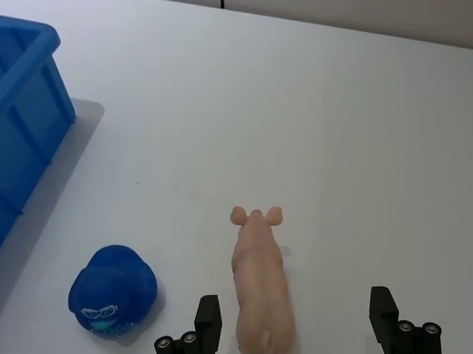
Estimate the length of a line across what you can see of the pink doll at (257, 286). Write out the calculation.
Real size ≈ 2.7 cm
Edge pixels: (235, 288), (287, 284)
Size in pixels = √((287 - 235)² + (288 - 284)²) = 52 px
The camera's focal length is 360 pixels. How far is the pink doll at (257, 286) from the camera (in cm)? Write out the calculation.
Depth = focal length · real size / size in pixels = 360 · 2.7 / 52 = 18.7 cm
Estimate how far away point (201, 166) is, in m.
0.29
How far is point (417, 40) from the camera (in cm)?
45.6
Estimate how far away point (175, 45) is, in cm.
38.2
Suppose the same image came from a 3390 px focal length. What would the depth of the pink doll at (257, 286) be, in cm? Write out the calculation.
Depth = focal length · real size / size in pixels = 3390 · 2.7 / 52 = 176.0 cm
